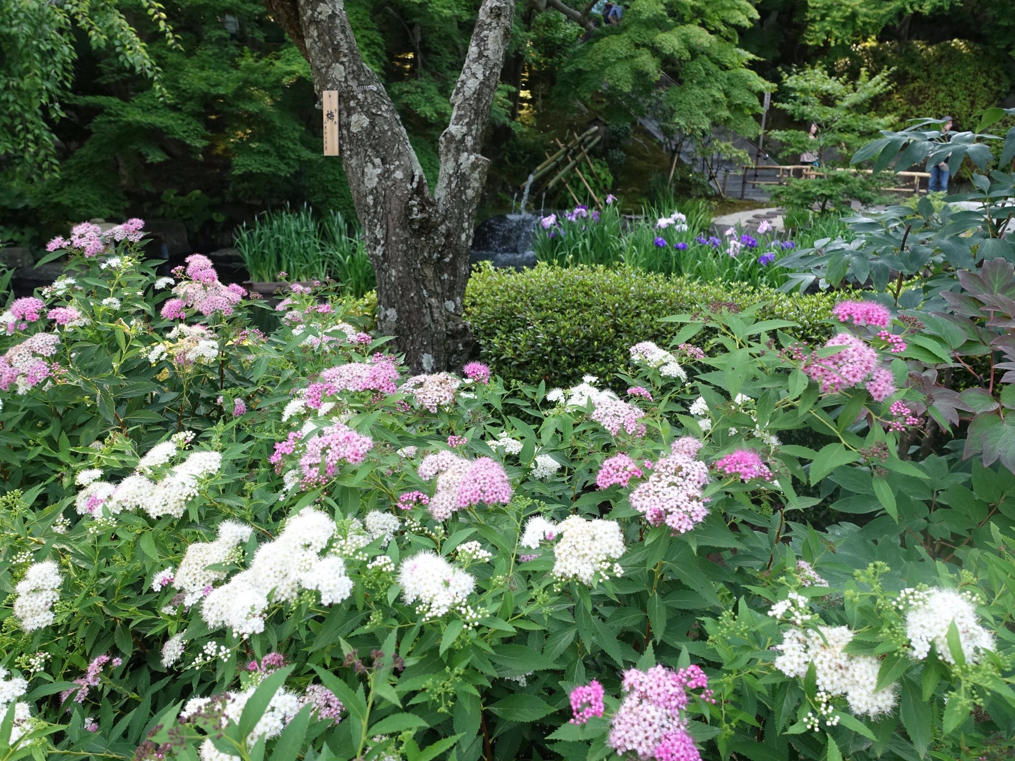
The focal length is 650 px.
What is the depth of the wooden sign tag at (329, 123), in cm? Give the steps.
Opposite edges: (330, 90), (331, 155)
True span ≈ 28.2 cm
Span in the image = √((331 - 330)² + (155 - 90)²) = 65 px
Distance from the camera = focal length · true span / span in the image = 650 · 28.2 / 65 = 282.0 cm
